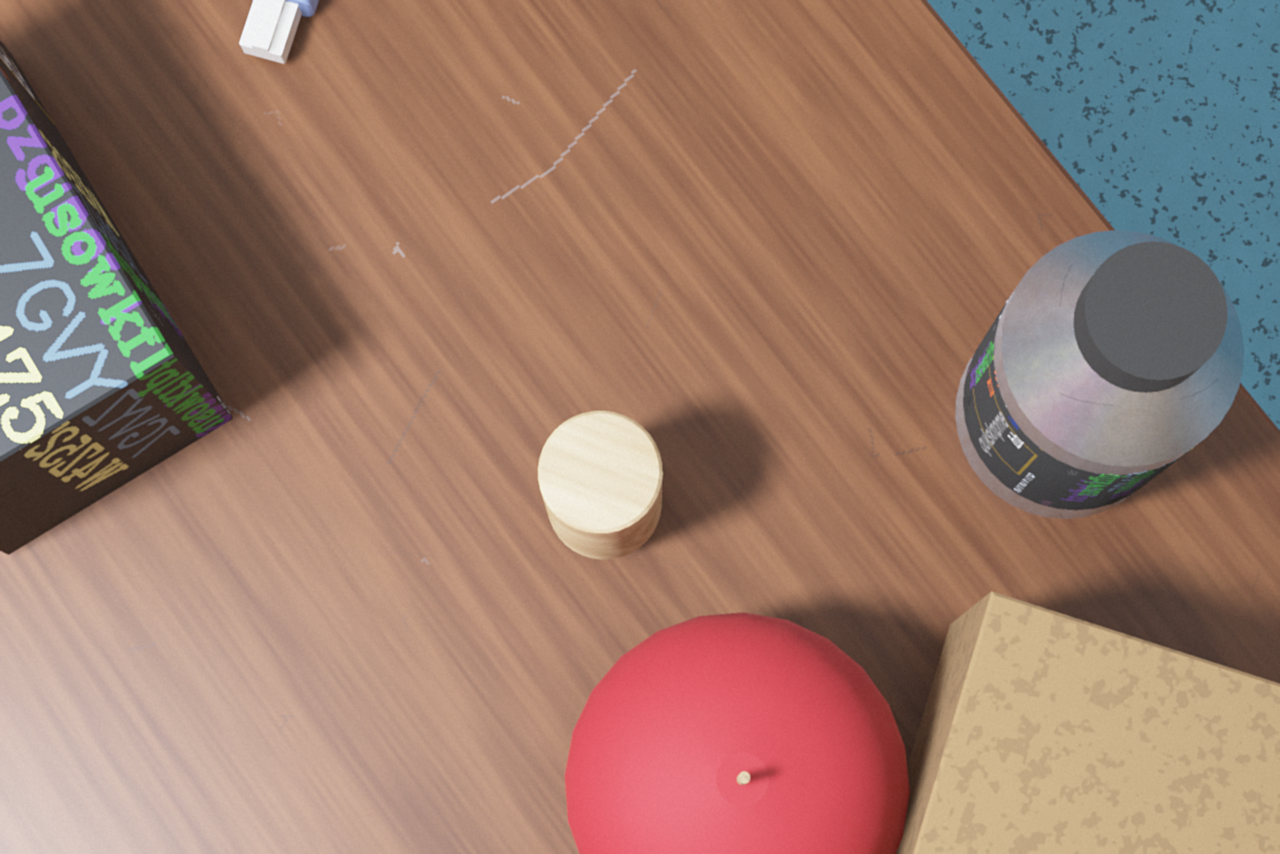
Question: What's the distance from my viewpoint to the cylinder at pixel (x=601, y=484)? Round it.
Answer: ~53 cm

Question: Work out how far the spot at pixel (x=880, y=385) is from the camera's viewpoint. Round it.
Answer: ~58 cm

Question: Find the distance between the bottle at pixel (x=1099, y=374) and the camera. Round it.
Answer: ~48 cm

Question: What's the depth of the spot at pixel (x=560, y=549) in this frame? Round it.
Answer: ~57 cm

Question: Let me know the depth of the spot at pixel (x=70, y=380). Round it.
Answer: ~51 cm

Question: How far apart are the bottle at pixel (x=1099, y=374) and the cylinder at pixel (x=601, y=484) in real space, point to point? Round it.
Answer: ~12 cm

